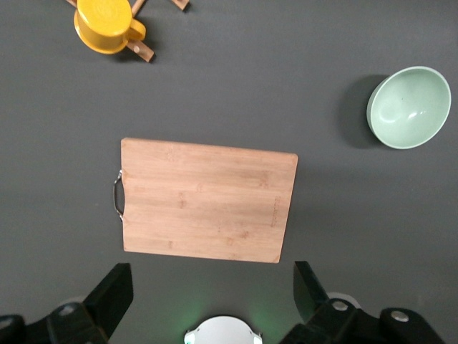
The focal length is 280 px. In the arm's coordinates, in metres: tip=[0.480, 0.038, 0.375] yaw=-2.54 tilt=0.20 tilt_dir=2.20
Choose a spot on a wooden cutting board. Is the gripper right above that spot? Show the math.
Wooden cutting board: at (202, 201)
Going straight down, the gripper lands at: (224, 152)
Gap right in the image ≈ -0.045 m
Gap up in the image ≈ -0.097 m
Image right, in the arm's axes = (cos(yaw), sin(yaw)) = (cos(-2.54), sin(-2.54)) = (-0.824, -0.566)
Image up, in the arm's axes = (-sin(yaw), cos(yaw)) = (0.566, -0.824)
Move = gap right × image right + gap up × image up = -0.045 × (-0.824, -0.566) + (-0.097) × (0.566, -0.824) = (-0.018, 0.105) m
Target = tip + move = (0.480, 0.038) + (-0.018, 0.105) = (0.462, 0.143) m
Length of the move = √((-0.018)² + 0.105²) = 0.107 m
Lined up (within 0.02 m)? 0.107 ≥ 0.02, so no
